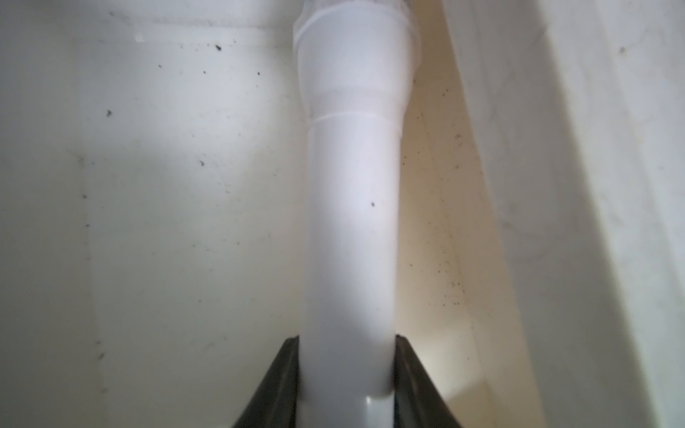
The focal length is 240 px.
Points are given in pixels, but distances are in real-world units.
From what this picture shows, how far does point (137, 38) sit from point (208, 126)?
3.7cm

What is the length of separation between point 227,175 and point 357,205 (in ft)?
0.184

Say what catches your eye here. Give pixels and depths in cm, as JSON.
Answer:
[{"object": "white microphone", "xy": [351, 207], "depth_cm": 7.2}, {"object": "open drawer", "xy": [167, 185], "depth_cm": 8.9}]

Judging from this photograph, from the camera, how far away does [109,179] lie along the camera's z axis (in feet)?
0.278

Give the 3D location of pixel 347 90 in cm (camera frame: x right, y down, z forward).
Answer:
(0.2, -3.5, 7.3)

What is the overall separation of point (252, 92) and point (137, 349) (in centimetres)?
10.3

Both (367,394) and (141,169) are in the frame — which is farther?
(141,169)

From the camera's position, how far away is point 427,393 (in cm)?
5.5

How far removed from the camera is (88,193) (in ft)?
0.272

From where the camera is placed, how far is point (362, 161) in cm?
7.4

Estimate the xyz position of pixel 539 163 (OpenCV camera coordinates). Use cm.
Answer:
(4.2, -1.0, 5.1)

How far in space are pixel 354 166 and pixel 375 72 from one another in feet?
0.091

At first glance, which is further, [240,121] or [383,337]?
[240,121]

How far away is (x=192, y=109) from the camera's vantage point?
92mm

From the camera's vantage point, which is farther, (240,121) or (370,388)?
(240,121)

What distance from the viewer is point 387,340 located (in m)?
0.071

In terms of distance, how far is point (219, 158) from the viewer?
0.094 meters

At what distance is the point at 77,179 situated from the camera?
0.269 ft
